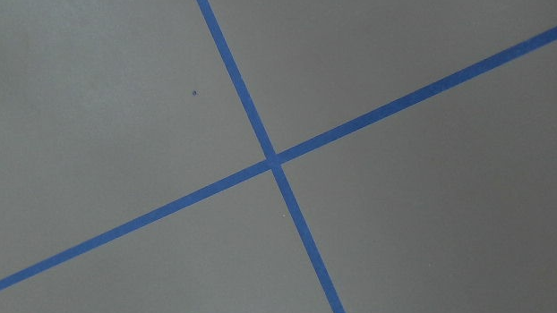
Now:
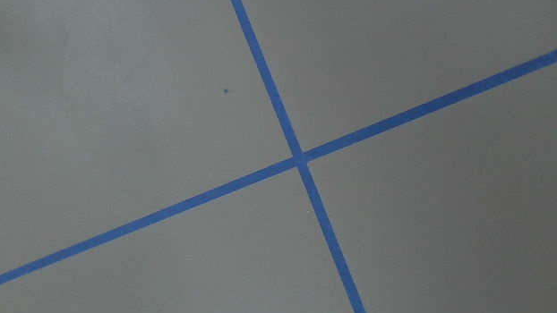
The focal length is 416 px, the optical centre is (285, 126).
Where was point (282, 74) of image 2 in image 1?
[252, 73]
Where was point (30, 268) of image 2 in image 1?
[5, 283]
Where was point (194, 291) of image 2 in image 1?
[172, 300]
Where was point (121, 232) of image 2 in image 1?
[95, 243]
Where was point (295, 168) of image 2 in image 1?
[270, 171]
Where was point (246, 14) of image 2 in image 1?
[212, 12]
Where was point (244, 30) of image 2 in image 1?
[211, 29]
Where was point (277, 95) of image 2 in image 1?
[247, 95]
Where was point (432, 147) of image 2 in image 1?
[410, 143]
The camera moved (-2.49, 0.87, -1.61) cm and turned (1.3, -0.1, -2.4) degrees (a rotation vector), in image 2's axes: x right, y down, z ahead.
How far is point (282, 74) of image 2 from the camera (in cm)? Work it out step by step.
Match in image 1: (252, 73)
Lens distortion: small
Without the rotation = (252, 73) rotated by (-1.3, 0.1, 2.4) degrees = (255, 81)
Shift in x = 255 - 282 = -27 px
Pixels from centre = 255 - 285 = -30 px
Depth = (focal length * move right - pixels from centre * move ahead) / shift = (416 * (-2.49) - (-30) * (-1.61)) / (-27) = (-1035.84 - 48.3) / (-27) = -1084.14 / (-27) = 40.2 cm
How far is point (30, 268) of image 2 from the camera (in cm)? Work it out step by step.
Match in image 1: (5, 283)
Lens distortion: small
Without the rotation = (5, 283) rotated by (-1.3, 0.1, 2.4) degrees = (-3, 282)
Shift in x = -3 - 30 = -33 px
Pixels from centre = -3 - 285 = -288 px
Depth = (focal length * move right - pixels from centre * move ahead) / shift = (416 * (-2.49) - (-288) * (-1.61)) / (-33) = (-1035.84 - 463.68) / (-33) = -1499.52 / (-33) = 45.4 cm
